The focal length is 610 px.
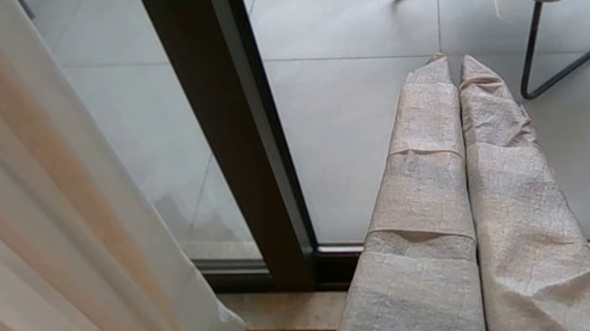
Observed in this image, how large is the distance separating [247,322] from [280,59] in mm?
623

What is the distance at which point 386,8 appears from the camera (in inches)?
59.71

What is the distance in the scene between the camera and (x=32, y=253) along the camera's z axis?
2.182ft

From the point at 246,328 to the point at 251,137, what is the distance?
443 mm

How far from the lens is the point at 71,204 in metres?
0.664

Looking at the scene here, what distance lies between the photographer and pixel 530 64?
122.3 cm

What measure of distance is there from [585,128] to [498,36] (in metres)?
0.324

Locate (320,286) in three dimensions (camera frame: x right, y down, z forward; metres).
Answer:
(0.052, 0.230, 1.170)

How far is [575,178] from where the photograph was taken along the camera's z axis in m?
1.147

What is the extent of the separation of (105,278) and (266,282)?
469 millimetres

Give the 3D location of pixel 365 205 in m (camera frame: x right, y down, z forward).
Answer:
(0.138, 0.081, 1.186)

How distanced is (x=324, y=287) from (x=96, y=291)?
53.1cm

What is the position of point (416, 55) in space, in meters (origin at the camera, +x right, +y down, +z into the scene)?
(0.286, -0.255, 1.403)

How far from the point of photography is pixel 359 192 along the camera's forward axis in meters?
1.209

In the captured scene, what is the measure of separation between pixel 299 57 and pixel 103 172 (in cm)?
86.1

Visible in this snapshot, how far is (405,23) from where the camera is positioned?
4.848ft

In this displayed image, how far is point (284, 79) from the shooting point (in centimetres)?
144.3

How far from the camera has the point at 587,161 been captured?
3.809 ft
